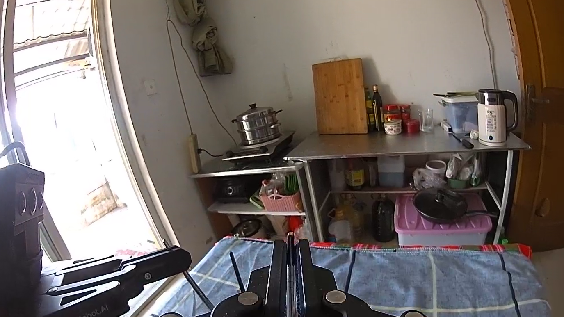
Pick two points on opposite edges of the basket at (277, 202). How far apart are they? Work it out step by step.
Physical size ≈ 22.1 cm
Opposite edges: (263, 205), (302, 201)
Size in pixels = √((302 - 263)² + (205 - 201)²) = 39 px
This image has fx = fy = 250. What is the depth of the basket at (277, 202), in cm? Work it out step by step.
Distance = focal length × physical size / size in pixels = 250 × 22.1 / 39 = 141.7 cm
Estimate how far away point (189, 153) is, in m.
1.471
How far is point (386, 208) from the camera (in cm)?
147.6
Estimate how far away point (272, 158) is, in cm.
131.8
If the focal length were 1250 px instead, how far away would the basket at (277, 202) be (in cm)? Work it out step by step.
Distance = focal length × physical size / size in pixels = 1250 × 22.1 / 39 = 708.3 cm
